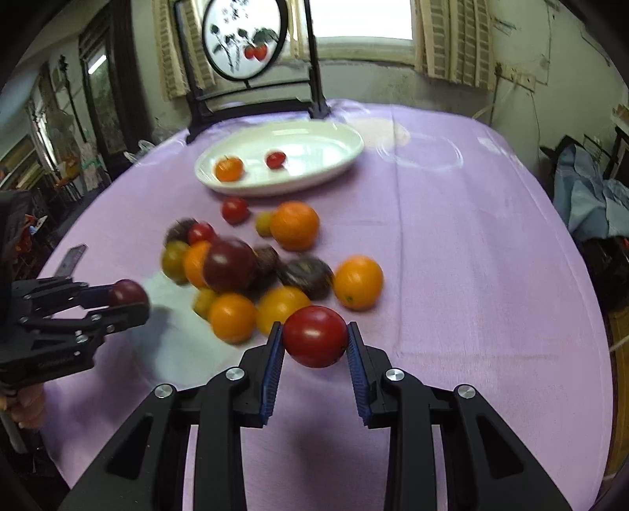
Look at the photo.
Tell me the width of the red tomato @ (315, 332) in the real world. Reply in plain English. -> Probably around 0.031 m.
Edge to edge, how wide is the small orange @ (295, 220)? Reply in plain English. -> I'd put it at 0.044 m.
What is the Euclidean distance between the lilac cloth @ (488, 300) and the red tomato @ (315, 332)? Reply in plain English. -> 0.158 m
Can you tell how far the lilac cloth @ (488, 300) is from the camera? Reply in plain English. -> It's 0.166 m away.
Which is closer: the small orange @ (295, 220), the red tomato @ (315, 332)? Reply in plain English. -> The red tomato is nearer the lens.
